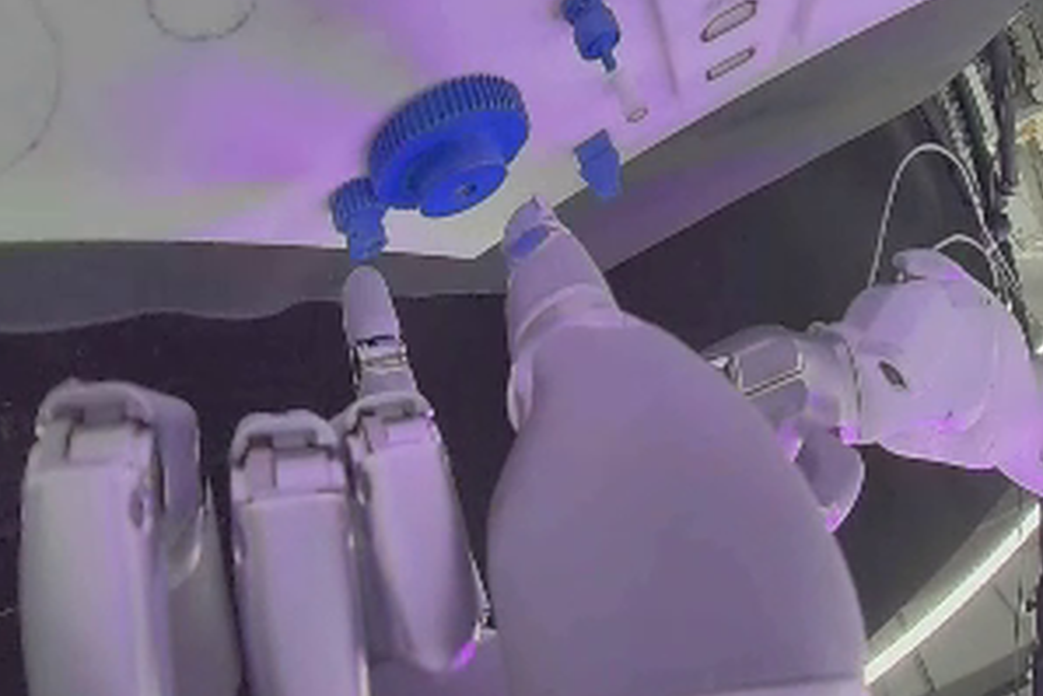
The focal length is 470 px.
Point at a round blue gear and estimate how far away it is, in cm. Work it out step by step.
Pixel: (449, 145)
Endpoints: (392, 205), (513, 84)
Size in pixels = √((513 - 392)² + (205 - 84)²) = 171 px
Actual size ≈ 5.6 cm
Depth = focal length · actual size / size in pixels = 470 · 5.6 / 171 = 15.4 cm
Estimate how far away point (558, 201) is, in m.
0.299
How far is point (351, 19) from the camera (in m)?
0.099
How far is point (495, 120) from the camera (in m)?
0.151
